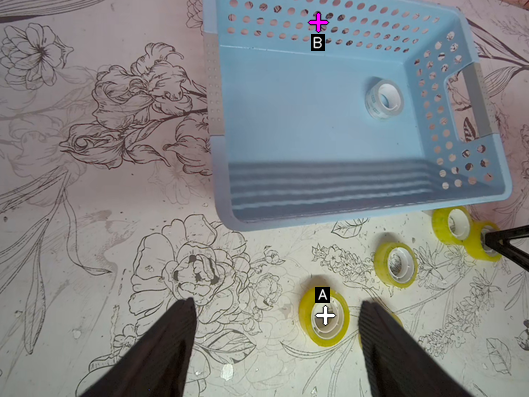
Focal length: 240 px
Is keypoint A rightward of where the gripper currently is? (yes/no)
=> Yes.
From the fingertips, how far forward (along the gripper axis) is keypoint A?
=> Roughly 10.2 centimetres.
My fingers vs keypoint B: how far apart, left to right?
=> 4.3 centimetres right.
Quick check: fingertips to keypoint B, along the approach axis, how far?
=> Roughly 24.5 centimetres.
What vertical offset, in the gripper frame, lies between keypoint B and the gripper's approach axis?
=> 11.1 centimetres up.
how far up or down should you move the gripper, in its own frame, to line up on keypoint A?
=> 14.6 centimetres down.
